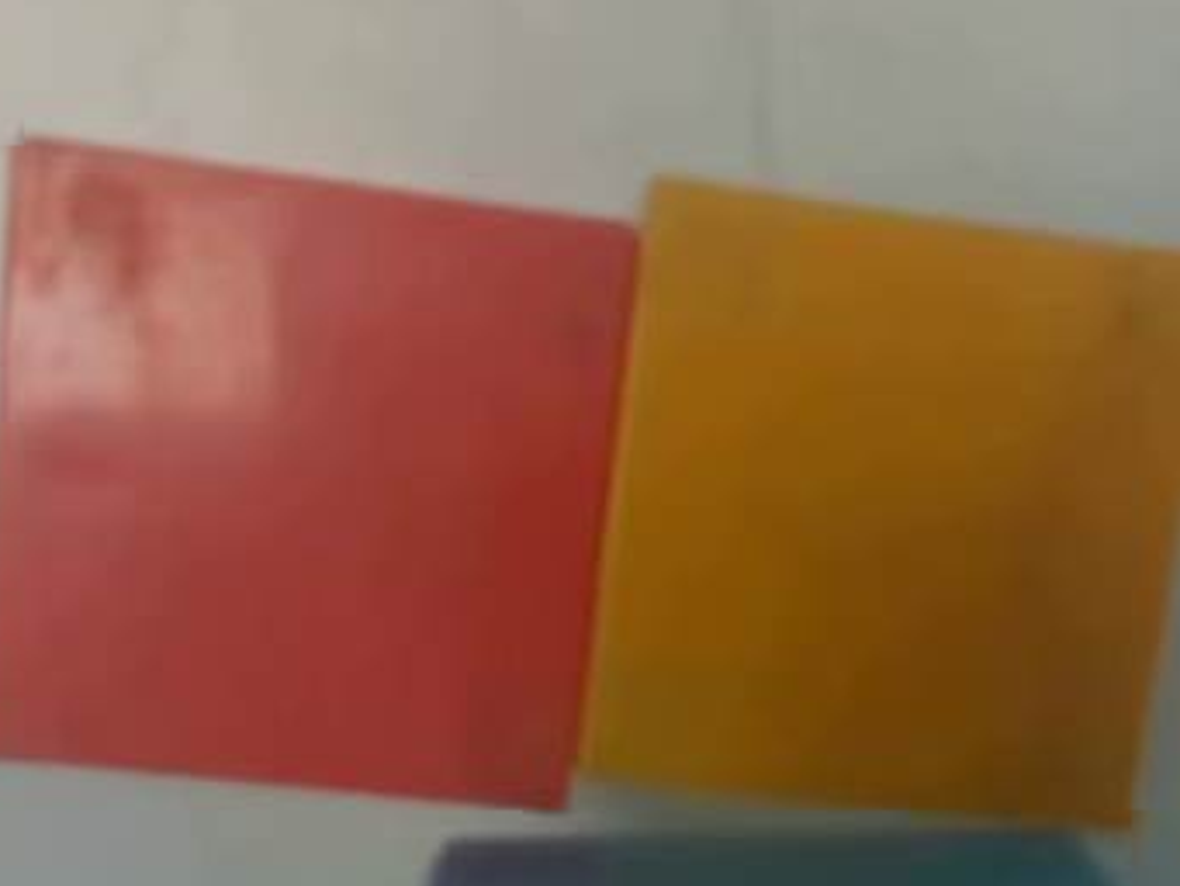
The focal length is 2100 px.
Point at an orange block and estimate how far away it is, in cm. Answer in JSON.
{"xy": [908, 434], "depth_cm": 14.2}
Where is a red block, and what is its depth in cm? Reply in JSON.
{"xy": [309, 410], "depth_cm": 14.1}
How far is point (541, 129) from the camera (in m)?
0.176
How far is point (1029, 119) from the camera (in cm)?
18.0
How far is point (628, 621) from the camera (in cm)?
14.3
